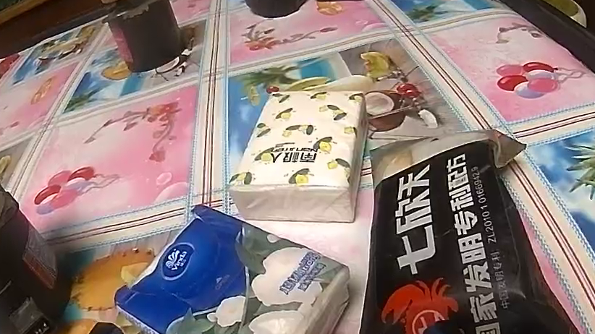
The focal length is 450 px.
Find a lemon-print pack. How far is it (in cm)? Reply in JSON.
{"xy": [297, 171], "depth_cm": 18.7}
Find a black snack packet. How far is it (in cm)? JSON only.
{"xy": [454, 256], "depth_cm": 12.1}
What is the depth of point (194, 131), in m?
0.273
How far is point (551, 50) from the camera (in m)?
0.252
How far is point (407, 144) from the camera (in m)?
0.193
